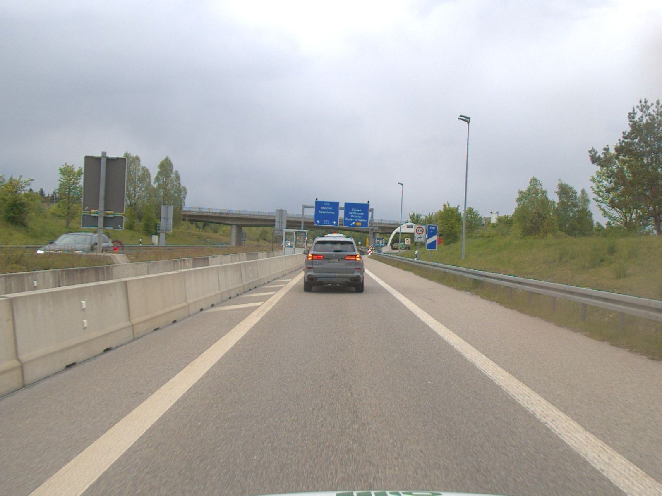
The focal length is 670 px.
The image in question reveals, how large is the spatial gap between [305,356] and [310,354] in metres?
0.21

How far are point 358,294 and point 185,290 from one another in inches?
309

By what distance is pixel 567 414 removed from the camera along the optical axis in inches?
241

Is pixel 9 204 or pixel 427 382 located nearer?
pixel 427 382

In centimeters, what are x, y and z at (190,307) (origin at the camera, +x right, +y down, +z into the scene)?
(-291, 118, 1395)

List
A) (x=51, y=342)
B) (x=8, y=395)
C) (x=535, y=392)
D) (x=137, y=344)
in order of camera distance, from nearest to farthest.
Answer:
(x=8, y=395) → (x=535, y=392) → (x=51, y=342) → (x=137, y=344)

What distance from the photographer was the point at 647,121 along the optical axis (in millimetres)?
35184

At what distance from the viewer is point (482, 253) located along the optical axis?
50.1m

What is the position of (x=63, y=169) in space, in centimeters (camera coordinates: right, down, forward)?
(-2941, -828, 7441)

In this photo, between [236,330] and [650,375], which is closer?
[650,375]

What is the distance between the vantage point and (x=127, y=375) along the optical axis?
25.7 ft

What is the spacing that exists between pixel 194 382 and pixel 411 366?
2.80 meters

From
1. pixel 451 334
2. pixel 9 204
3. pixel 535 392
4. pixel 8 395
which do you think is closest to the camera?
pixel 8 395

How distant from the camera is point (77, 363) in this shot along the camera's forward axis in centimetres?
826

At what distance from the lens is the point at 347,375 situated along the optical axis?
7.94 metres

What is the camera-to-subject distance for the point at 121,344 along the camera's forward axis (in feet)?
32.2

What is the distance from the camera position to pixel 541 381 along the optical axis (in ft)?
25.2

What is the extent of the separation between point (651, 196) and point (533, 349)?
30.6 metres

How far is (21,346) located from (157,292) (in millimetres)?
4856

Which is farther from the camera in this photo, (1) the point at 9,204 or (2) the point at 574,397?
(1) the point at 9,204

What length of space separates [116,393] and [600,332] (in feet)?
28.6

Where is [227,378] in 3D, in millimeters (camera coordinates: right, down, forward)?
(-1191, 1432, 7727)

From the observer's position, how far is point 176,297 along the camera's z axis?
1313 cm
